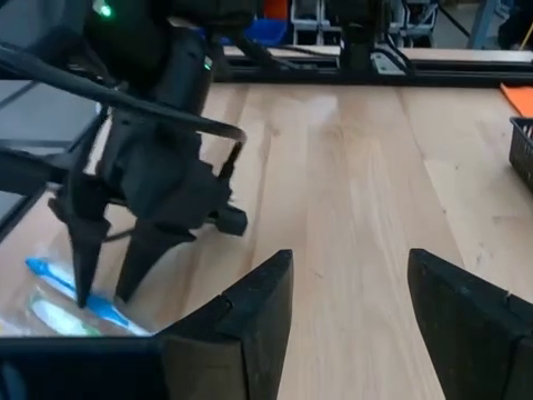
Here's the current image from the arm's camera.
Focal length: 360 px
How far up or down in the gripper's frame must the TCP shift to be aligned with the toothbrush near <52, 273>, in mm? 106 down
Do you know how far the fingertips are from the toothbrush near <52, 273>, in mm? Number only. 301
